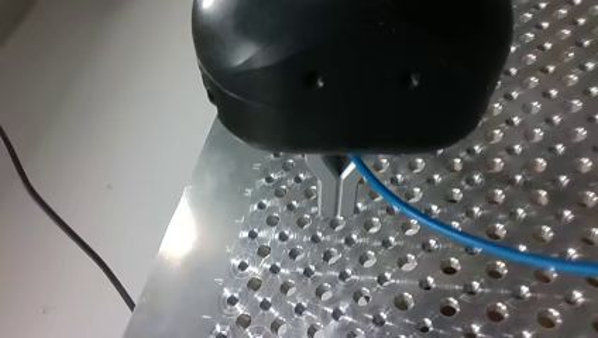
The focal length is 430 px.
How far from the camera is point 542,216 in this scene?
8.12 inches

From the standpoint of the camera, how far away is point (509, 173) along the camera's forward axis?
224 millimetres

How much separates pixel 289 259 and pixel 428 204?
8.0 cm

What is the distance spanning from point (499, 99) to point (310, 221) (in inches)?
5.20

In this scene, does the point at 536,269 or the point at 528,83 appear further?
the point at 528,83

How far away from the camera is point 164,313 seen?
0.241 m

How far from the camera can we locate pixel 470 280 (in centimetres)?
20.0

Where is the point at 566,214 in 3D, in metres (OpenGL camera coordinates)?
(0.125, -0.017, -0.204)

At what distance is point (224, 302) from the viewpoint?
0.768 feet

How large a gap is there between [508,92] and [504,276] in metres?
0.115

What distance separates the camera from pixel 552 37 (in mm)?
267

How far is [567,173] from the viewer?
214 millimetres

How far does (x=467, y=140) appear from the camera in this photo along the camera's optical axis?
0.799 ft

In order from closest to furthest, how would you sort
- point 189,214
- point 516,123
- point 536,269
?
point 536,269 → point 516,123 → point 189,214

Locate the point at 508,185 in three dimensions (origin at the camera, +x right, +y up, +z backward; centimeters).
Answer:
(10.5, -0.3, -22.0)

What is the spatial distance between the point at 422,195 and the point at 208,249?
0.422ft

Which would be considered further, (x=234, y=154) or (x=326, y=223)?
(x=234, y=154)

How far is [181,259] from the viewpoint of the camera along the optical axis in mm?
259

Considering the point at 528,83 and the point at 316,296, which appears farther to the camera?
the point at 528,83

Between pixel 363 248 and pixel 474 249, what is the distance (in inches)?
2.14

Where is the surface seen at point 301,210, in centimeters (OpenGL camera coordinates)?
(-0.1, -1.9, -25.3)

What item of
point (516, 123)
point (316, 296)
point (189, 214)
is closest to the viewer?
point (316, 296)

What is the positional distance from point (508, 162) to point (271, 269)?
0.139 m
